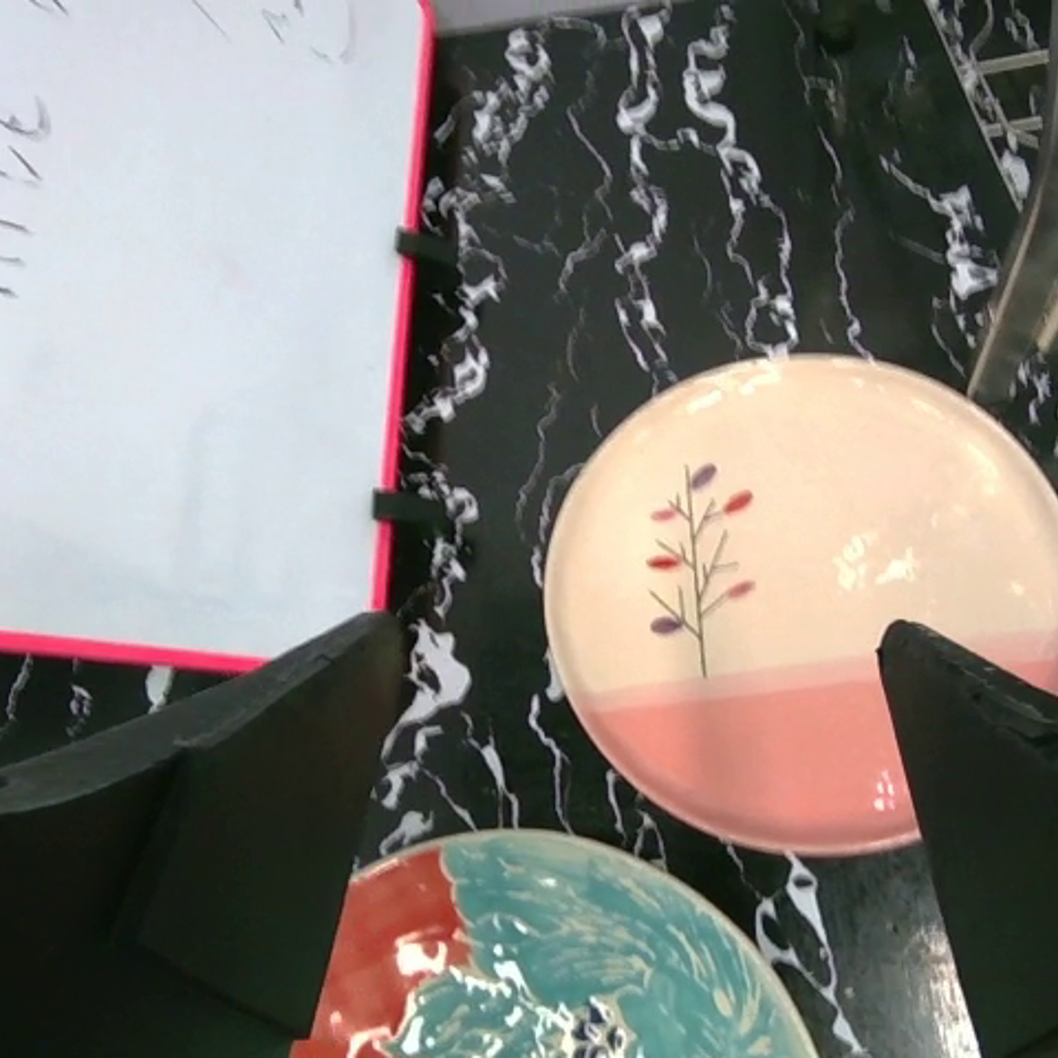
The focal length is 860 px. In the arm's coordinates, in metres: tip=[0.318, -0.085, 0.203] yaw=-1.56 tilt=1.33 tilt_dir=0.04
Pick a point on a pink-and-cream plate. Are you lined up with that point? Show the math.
Pink-and-cream plate: at (794, 505)
Going straight down, the gripper lands at: (707, 811)
Error right in the picture ≈ 0.038 m
Error up in the picture ≈ 0.125 m
Picture right, in the arm's axes = (cos(yaw), sin(yaw)) = (cos(-1.56), sin(-1.56)) = (0.011, -1.000)
Picture up, in the arm's axes = (-sin(yaw), cos(yaw)) = (1.000, 0.011)
Move = error right × picture right + error up × picture up = 0.038 × (0.011, -1.000) + 0.125 × (1.000, 0.011) = (0.125, -0.037) m
New position = tip + move = (0.318, -0.085) + (0.125, -0.037) = (0.443, -0.122) m
Distance to move = √(0.125² + (-0.037)²) = 0.130 m
Lined up (within 0.02 m)? 0.130 ≥ 0.02, so no
